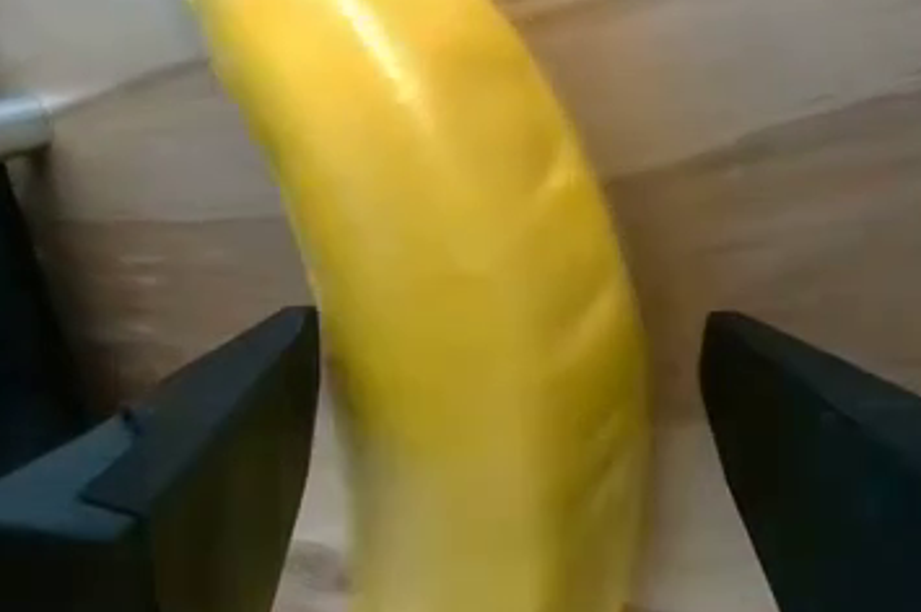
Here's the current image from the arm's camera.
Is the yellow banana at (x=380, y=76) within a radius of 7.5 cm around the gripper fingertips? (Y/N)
Y
